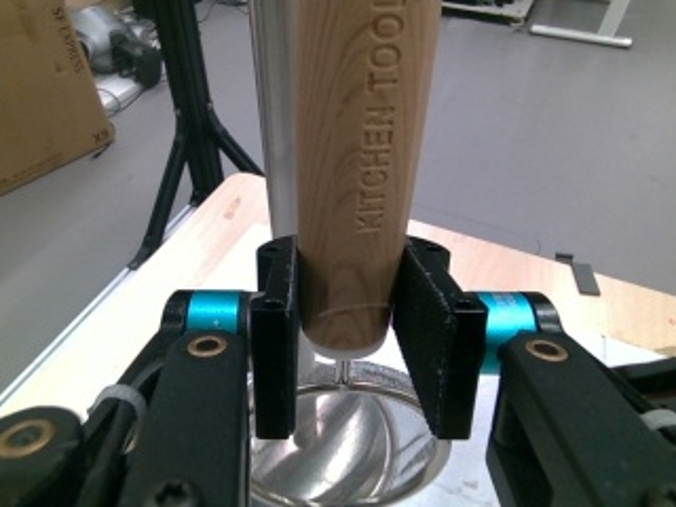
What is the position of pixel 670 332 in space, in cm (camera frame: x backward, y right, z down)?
(-47.9, 33.1, 7.9)

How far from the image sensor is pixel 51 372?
412 millimetres

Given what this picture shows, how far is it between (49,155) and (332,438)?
164.8 cm

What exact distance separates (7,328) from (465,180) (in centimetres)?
148.3

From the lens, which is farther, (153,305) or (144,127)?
(144,127)

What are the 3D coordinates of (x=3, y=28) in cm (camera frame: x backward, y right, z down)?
(-127.5, -98.9, -66.6)

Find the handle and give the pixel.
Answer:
(364, 159)

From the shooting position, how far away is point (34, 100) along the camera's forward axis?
1426 mm

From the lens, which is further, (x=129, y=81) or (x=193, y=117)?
(x=129, y=81)

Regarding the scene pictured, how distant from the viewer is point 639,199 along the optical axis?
161.2cm

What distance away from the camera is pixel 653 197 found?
5.334 ft

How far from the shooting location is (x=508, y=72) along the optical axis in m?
2.237

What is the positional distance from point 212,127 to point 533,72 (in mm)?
1681

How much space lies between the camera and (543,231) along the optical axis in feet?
4.881

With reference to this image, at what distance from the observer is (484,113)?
196.6 cm

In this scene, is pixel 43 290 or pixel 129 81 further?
pixel 129 81

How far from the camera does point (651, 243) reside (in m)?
1.473

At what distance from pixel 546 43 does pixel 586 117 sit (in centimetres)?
74.2
